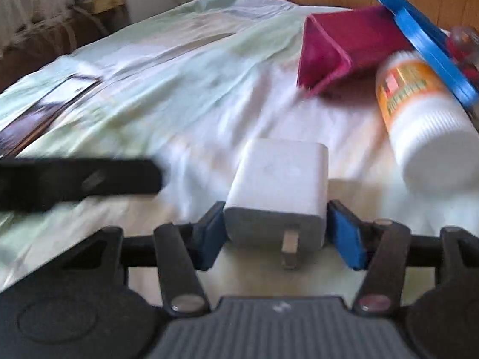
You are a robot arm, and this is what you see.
The breadth of the white square plastic charger block at (276, 198) is about 4 centimetres.
The camera sees the magenta wallet at (345, 42) at a depth of 21 centimetres.
Of the orange label at (406, 81) and the white square plastic charger block at (276, 198), the one nearer the lens is the white square plastic charger block.
The direct distance between the orange label at (406, 81) and the white square plastic charger block at (276, 198) works out to 12 centimetres.
